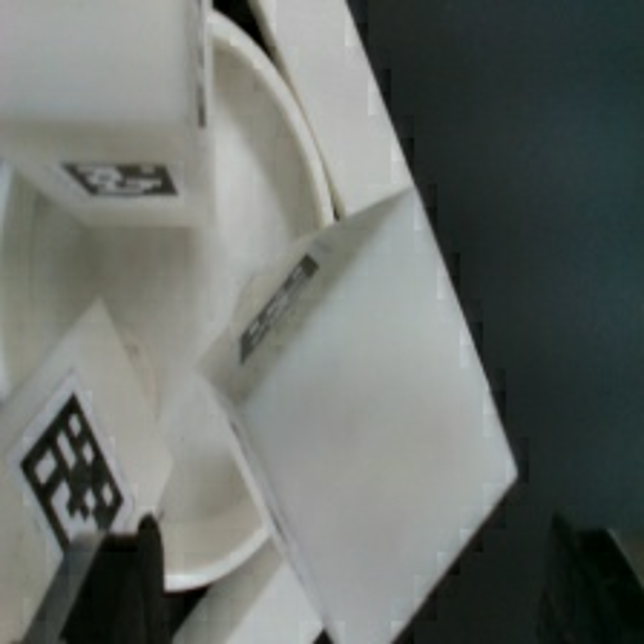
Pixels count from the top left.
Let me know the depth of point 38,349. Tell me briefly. The distance from the camera to point 38,349 is 14.2 centimetres.
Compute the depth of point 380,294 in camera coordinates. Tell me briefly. From the viewpoint of this photo, point 380,294 is 7.4 centimetres away.
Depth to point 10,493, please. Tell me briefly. Along the camera's viewing axis, point 10,493 is 9.6 centimetres out.
